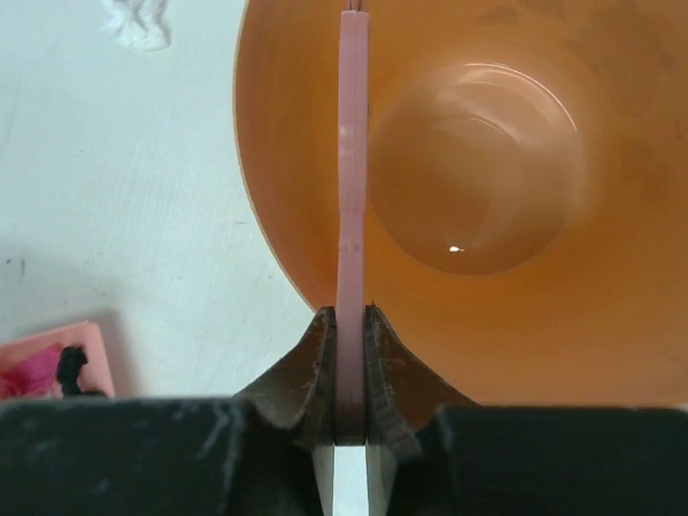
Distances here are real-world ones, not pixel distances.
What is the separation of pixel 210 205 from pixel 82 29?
8.10 inches

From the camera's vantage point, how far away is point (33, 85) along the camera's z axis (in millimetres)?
447

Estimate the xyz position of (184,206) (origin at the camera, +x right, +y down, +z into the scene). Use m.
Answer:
(-0.150, -0.048, 0.435)

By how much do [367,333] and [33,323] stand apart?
475 mm

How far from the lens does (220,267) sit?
1.425 ft

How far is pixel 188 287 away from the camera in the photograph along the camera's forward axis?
0.440 m

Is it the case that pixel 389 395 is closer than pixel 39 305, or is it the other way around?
pixel 389 395

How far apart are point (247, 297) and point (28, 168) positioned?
25.3cm

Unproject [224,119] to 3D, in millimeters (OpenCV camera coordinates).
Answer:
(-110, -126, 424)

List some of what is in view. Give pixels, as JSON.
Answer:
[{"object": "thin pink brush handle", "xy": [353, 161]}, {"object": "orange bucket", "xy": [651, 269]}]

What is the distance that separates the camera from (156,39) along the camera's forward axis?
1.378 ft

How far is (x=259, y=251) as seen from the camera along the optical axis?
42.8 centimetres

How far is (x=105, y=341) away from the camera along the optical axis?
456 mm

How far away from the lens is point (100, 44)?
434 millimetres

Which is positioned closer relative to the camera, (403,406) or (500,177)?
(403,406)

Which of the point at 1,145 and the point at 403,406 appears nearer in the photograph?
the point at 403,406

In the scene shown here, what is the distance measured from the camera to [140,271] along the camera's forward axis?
446 millimetres

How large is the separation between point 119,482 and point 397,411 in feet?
0.150
